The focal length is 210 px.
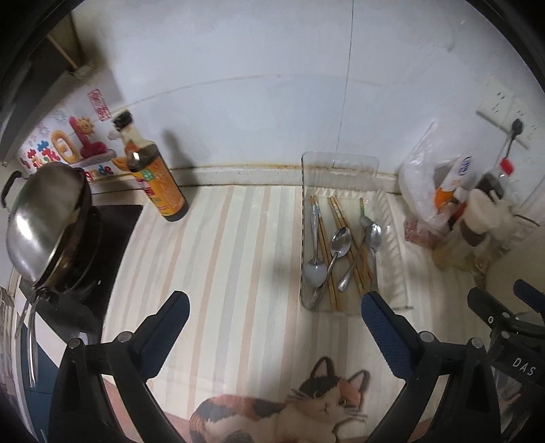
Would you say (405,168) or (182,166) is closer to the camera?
(405,168)

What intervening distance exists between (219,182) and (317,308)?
0.330 meters

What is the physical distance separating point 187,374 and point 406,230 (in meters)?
0.476

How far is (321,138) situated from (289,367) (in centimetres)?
38.1

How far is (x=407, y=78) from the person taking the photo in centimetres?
20.5

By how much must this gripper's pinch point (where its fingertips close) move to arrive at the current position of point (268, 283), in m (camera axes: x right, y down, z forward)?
(-0.008, 0.050, 0.206)

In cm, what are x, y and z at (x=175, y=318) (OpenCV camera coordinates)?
(-5.1, 4.5, 9.2)

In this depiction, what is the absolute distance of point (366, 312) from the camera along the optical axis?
4.18 inches

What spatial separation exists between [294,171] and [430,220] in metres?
0.276

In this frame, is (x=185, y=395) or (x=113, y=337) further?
(x=113, y=337)

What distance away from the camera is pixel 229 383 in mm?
253

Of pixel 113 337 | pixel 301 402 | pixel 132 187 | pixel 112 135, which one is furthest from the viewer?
pixel 132 187

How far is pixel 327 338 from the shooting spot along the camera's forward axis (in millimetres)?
284

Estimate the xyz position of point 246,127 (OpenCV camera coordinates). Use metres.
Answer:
(-0.049, -0.184, 0.338)

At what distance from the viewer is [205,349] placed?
0.283m

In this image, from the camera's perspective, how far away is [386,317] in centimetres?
8.5

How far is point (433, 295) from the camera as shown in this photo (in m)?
0.294

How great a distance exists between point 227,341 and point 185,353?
0.078 metres

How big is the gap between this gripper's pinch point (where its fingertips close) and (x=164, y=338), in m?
0.074

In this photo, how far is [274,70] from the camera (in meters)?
0.240

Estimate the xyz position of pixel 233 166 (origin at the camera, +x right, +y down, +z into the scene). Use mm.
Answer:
(-84, -137, 422)

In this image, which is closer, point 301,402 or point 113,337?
point 301,402

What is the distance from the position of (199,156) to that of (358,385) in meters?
0.516

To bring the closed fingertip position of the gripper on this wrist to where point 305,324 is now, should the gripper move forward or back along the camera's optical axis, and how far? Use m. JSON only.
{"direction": "forward", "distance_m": 0.168}

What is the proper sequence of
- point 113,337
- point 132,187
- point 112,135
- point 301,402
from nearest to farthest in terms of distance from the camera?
point 301,402, point 113,337, point 112,135, point 132,187

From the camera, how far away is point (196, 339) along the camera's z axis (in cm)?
29.1

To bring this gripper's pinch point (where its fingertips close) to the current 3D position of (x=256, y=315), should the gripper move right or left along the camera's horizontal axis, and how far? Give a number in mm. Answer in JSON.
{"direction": "left", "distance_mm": 27}
